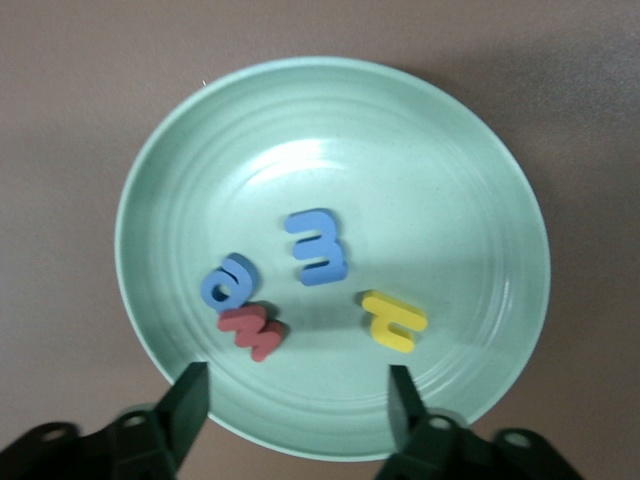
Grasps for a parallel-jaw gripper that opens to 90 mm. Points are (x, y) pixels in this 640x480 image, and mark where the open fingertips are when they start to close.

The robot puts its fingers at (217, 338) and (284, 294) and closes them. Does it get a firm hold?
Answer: Yes

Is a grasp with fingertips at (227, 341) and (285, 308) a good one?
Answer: Yes

